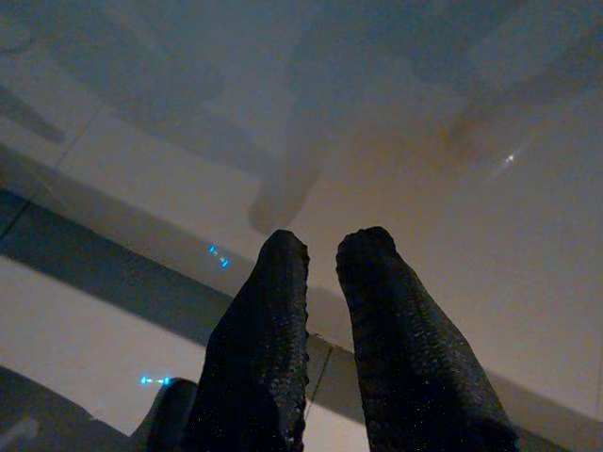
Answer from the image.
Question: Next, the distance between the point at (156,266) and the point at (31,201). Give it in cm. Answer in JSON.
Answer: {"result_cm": 22.5}

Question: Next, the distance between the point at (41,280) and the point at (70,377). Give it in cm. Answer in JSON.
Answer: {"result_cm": 15.8}

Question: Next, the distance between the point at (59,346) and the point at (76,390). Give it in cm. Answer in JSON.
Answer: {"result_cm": 7.1}

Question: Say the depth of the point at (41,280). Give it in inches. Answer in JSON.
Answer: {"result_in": 23.4}

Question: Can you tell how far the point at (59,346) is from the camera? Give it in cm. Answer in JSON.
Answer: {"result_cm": 57.0}

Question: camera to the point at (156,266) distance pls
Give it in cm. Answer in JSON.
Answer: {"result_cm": 63.4}

